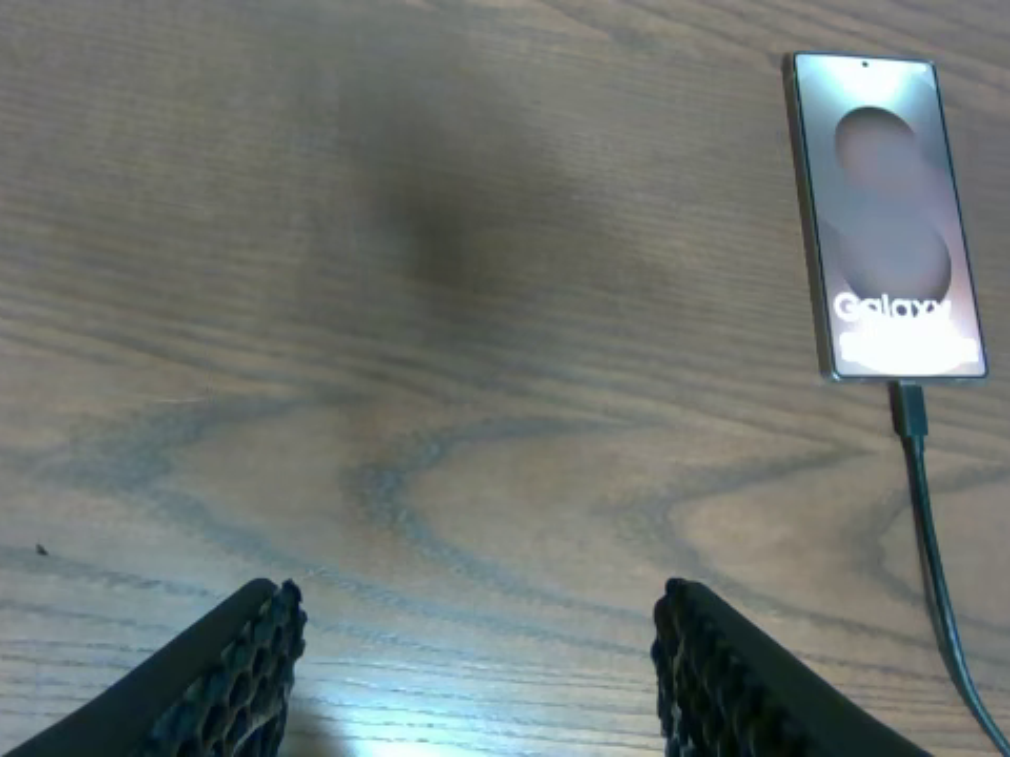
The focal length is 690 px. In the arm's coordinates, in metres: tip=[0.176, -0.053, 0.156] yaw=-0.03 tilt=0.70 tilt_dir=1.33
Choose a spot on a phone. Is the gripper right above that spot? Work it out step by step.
Phone: pixel (886, 251)
Going straight down, the gripper lands at: (397, 568)
Offset right in the image: about 0.214 m
Offset up in the image: about 0.140 m
Image right, in the arm's axes = (cos(yaw), sin(yaw)) = (cos(-0.03), sin(-0.03)) = (1.000, -0.030)
Image up, in the arm's axes = (-sin(yaw), cos(yaw)) = (0.030, 1.000)
Move = offset right * image right + offset up * image up = 0.214 * (1.000, -0.030) + 0.140 * (0.030, 1.000) = (0.218, 0.134) m
New position = tip + move = (0.176, -0.053) + (0.218, 0.134) = (0.394, 0.081) m
Distance to move = sqrt(0.218^2 + 0.134^2) = 0.256 m
Lined up (within 0.02 m)? 0.256 >= 0.02, so no
